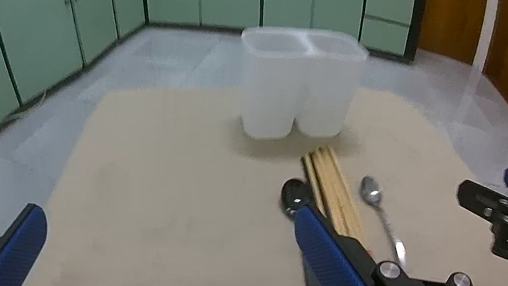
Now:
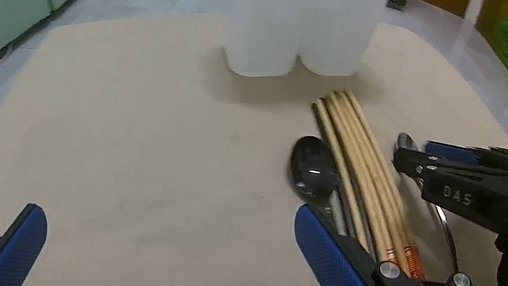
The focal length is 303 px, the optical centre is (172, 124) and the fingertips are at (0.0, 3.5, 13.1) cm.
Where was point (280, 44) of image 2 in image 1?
[281, 114]
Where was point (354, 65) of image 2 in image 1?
[337, 127]
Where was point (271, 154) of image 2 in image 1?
[270, 192]
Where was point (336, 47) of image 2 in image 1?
[321, 116]
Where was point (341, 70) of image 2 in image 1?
[326, 132]
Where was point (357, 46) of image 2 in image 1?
[338, 114]
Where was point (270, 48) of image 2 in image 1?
[273, 118]
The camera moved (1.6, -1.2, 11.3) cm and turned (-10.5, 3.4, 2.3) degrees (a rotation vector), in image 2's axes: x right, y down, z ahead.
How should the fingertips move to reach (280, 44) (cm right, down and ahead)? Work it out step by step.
In image 1: (281, 114)
Lens distortion: too large to triangulate
Depth by eye ≈ 24.4 cm
Right of the camera ≈ 9.3 cm
Down from the camera ≈ -6.9 cm
From the fingertips = (right, down, depth) − fingertips = (9.3, -6.9, 24.4) − (0.0, 3.5, 13.1) = (9.3, -10.4, 11.3) cm
Is that point where the fingertips would close? no
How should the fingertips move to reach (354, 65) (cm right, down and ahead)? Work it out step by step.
In image 1: (337, 127)
Lens distortion: too large to triangulate
Depth by eye ≈ 26.2 cm
Right of the camera ≈ 18.4 cm
Down from the camera ≈ -6.0 cm
From the fingertips = (right, down, depth) − fingertips = (18.4, -6.0, 26.2) − (0.0, 3.5, 13.1) = (18.4, -9.5, 13.1) cm
Is that point where the fingertips would close? no
